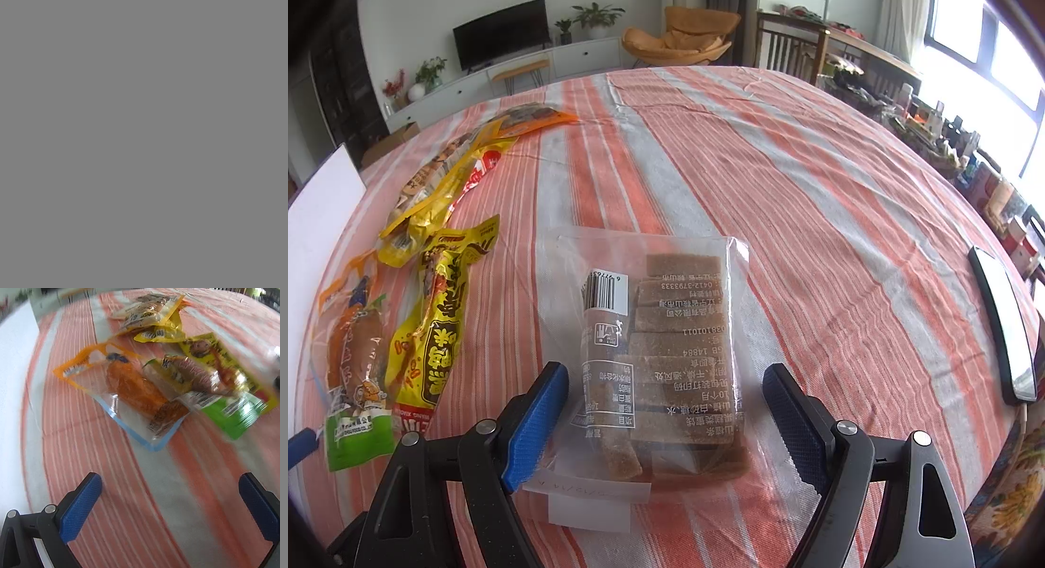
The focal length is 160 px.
What's the camera's distance to the orange-and-grey striped tablecloth at column 125, row 509?
11 cm
The spot at column 191, row 519 — depth?
10 cm
what depth is the spot at column 165, row 440 at
14 cm
Let me check the distance from the orange-and-grey striped tablecloth at column 125, row 509 to the spot at column 165, row 440.
7 cm
How far from the camera would you say the spot at column 131, row 352 is?
20 cm
